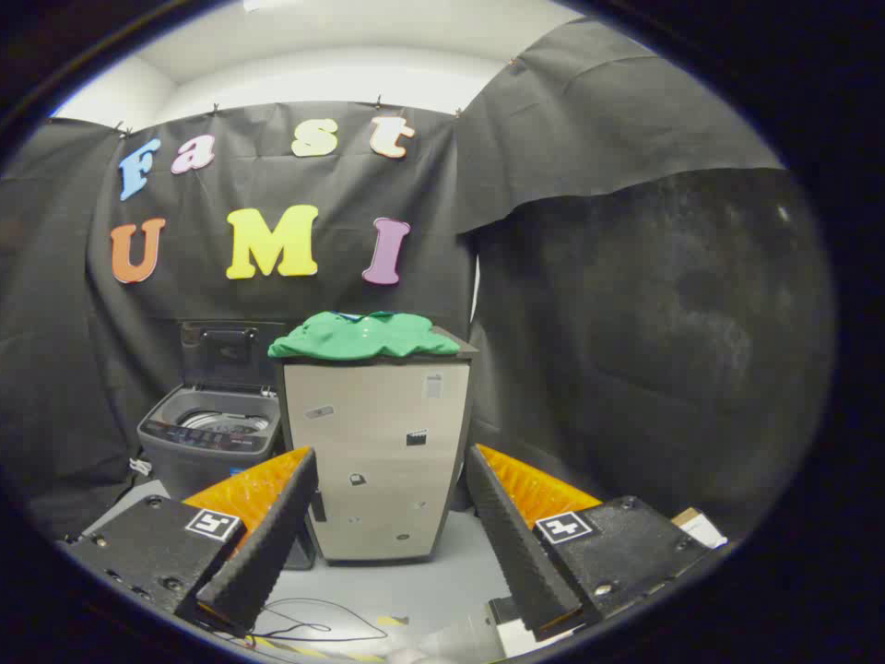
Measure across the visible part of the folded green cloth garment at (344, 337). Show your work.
Physical size: about 34.2 cm
Edges: (280, 337), (448, 337)
Size in pixels = 448 - 280 = 168 px
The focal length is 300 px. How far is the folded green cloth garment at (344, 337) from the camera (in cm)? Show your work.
Depth = focal length * physical size / size in pixels = 300 * 34.2 / 168 = 61.1 cm
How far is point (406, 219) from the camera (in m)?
1.11
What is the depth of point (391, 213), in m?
1.09
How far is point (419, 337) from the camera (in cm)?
60.1
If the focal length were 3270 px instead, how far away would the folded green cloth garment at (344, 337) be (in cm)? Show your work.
Depth = focal length * physical size / size in pixels = 3270 * 34.2 / 168 = 665.7 cm
